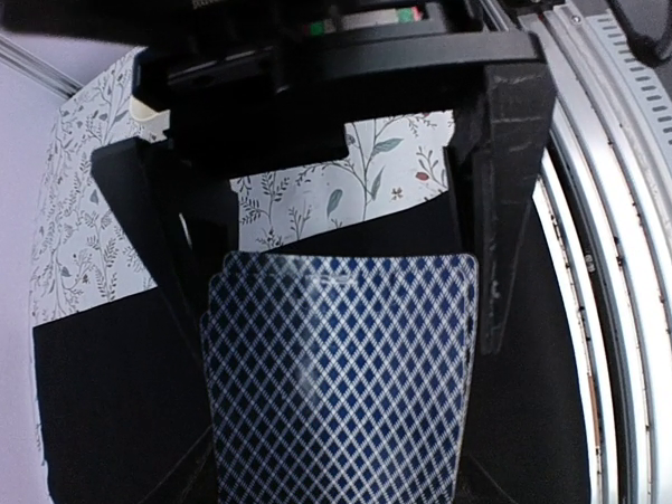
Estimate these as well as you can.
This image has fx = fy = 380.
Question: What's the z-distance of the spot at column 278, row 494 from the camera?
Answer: 0.075 meters.

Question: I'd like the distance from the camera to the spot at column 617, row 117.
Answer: 0.251 meters.

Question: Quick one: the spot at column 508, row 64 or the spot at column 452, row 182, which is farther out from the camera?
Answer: The spot at column 452, row 182.

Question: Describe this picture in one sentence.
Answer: A black two-fingered gripper is around a blue and white crosshatched, card-like item, with a black surface, a white sheet with a leafy plant print and silvery metal rails behind it.

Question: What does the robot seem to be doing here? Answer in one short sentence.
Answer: It seems to be picking up or holding a flat item between its gripper fingers.

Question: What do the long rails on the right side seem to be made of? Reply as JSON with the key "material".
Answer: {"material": "metal"}

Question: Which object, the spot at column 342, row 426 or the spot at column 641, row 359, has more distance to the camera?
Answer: The spot at column 641, row 359.

